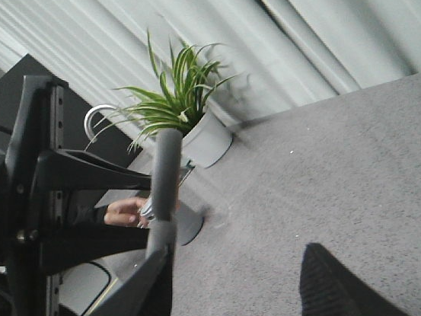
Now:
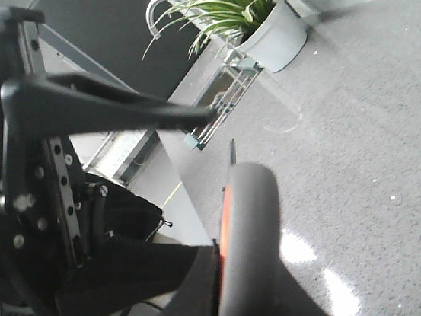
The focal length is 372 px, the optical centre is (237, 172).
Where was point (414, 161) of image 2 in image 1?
[323, 218]
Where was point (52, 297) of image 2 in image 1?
moved
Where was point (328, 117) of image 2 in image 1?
[254, 197]
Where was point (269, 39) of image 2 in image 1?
[200, 140]
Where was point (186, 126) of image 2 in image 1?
moved
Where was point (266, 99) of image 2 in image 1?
[199, 190]
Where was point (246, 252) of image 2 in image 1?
moved
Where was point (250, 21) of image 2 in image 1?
[184, 125]
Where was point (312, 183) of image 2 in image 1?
[244, 250]
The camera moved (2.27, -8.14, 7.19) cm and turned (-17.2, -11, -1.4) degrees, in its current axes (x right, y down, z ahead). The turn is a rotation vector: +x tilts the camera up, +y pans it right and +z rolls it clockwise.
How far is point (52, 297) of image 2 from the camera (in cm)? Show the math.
Match in image 1: it moved, so can't triangulate
Depth by eye ≈ 17.4 cm
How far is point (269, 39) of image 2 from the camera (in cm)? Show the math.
Match in image 1: (200, 140)
Lens distortion: small
With the camera's turn undone = (200, 140) rotated by (17.2, 11, 1.4) degrees = (274, 20)
Parallax in y = 20 - 39 = -19 px
Pixels from centre = 20 - 172 = -152 px
Depth = (focal length × move down - pixels from centre × move ahead) / parallax = (372 × (-8.14) - (-152) × 7.19) / (-19) = (-3028.08 - (-1092.88)) / (-19) = -1935.2 / (-19) = 101.9 cm
